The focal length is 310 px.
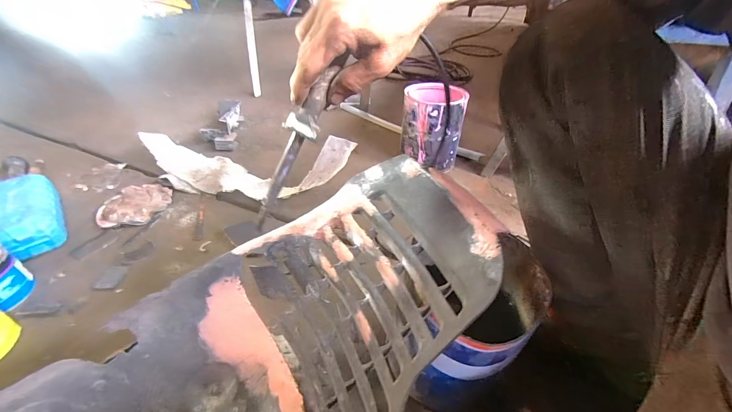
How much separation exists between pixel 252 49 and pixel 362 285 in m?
1.210

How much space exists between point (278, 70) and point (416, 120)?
3.618 ft

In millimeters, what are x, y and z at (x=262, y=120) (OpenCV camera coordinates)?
(-383, -316, 1148)

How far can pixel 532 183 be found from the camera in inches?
14.44

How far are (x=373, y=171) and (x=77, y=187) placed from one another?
2.818ft

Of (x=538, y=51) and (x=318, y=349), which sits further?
(x=318, y=349)

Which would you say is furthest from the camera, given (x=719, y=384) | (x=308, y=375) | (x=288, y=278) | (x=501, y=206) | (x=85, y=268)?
(x=501, y=206)

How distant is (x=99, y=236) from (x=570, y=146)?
861mm

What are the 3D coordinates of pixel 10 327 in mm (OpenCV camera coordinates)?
(-556, 189, 485)

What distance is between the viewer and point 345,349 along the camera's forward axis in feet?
1.139

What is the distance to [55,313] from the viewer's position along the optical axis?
522 millimetres

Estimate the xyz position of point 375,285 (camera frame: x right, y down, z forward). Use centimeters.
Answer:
(1.1, 8.9, 34.7)

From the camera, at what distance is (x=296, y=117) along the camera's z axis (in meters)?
0.290

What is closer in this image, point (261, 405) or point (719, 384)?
point (719, 384)

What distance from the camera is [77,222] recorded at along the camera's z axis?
708 millimetres

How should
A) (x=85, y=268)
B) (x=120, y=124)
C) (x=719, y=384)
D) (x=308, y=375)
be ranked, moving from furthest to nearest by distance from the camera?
(x=120, y=124)
(x=85, y=268)
(x=308, y=375)
(x=719, y=384)

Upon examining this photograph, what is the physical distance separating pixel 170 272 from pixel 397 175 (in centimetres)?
50.1

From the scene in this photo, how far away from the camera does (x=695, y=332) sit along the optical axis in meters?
0.276

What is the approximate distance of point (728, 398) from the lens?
0.791ft

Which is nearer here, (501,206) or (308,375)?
(308,375)

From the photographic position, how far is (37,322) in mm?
506

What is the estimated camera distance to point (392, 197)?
0.363 meters

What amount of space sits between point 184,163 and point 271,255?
60.9cm
